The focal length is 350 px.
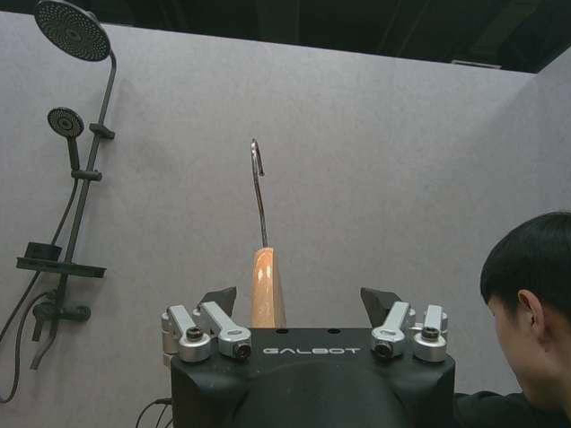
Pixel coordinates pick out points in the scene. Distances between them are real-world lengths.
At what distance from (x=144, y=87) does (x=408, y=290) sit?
1.40m

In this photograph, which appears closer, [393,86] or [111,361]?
[111,361]

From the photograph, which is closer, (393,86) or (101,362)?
(101,362)

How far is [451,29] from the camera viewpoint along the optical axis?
3.81 meters

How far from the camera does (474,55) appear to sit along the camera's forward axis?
3875 mm

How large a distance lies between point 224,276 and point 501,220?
115.5 centimetres

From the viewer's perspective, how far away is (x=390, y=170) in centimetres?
147.3

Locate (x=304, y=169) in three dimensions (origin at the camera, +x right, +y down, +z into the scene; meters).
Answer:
(0.080, -0.187, 1.466)

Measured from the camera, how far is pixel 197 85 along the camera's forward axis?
1.53 m

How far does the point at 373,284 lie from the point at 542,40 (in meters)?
4.04

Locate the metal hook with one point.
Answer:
(258, 187)

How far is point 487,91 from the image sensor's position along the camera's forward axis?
1.55 metres

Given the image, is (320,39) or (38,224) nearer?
(38,224)

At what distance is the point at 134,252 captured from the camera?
1383 millimetres

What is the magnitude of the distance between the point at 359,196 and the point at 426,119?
46.0 cm

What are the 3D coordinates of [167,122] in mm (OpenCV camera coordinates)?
(-503, -391, 1491)

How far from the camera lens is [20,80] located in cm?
151.2

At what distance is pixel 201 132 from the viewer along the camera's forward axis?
1.49 meters
